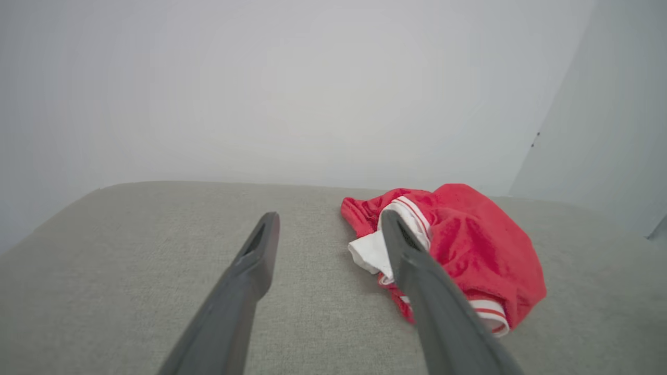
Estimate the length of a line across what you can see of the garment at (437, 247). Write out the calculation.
Physical size ~ 20.0 cm
Endpoints: (384, 194), (516, 325)
Apparent size = sqrt((516 - 384)**2 + (325 - 194)**2) = 186 px
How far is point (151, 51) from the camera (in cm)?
46.6
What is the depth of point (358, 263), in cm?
29.0
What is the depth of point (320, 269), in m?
0.290
